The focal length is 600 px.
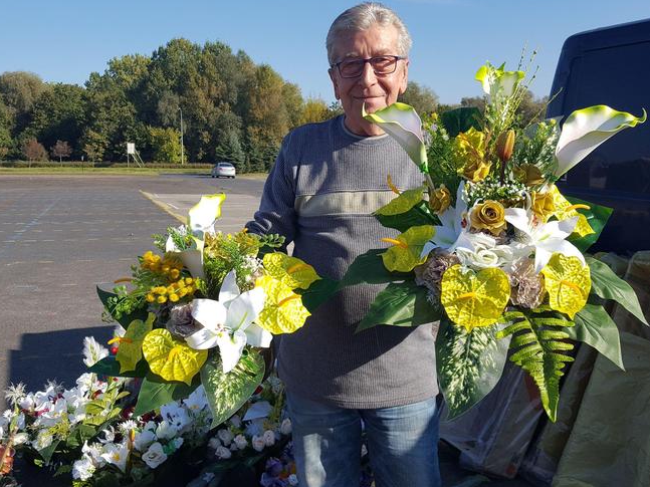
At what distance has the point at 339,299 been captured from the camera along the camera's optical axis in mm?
1859

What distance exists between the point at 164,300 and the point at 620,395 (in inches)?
98.0

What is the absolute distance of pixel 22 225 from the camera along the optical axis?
536 inches

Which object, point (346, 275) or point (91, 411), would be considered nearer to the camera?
point (346, 275)

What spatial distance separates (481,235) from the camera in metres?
1.27

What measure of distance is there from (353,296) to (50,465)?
2232mm

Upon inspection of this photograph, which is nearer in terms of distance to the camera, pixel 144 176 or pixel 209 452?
pixel 209 452

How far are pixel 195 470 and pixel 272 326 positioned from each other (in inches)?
77.5

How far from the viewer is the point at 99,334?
19.3ft

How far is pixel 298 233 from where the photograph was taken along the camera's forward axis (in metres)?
2.02

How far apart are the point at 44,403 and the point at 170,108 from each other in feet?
202

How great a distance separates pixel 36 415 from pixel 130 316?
2140 millimetres

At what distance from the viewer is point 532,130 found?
1435mm

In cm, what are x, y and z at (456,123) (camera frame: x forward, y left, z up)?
(156, -34, 31)

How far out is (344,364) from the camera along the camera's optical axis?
188cm

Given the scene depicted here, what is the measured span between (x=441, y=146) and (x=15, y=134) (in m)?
73.1

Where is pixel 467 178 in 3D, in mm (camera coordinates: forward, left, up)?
(1374, -324, 148)

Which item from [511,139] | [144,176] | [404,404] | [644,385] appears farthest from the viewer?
[144,176]

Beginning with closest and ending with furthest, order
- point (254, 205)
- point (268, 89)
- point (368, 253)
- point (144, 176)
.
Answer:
point (368, 253), point (254, 205), point (144, 176), point (268, 89)

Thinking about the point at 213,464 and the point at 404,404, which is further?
the point at 213,464

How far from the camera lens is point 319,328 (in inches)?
75.3

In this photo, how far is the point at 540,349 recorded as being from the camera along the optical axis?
127 cm

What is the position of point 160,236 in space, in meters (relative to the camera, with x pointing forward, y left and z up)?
(1.55, 0.42, 0.02)
